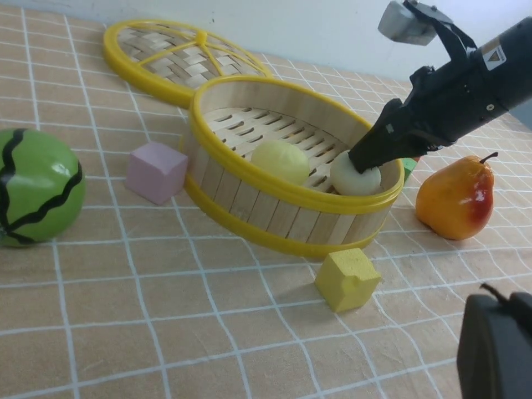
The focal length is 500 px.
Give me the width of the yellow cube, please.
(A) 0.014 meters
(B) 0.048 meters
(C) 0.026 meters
B
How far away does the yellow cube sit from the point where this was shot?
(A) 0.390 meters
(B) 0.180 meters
A
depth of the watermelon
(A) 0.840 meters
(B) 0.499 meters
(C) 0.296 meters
C
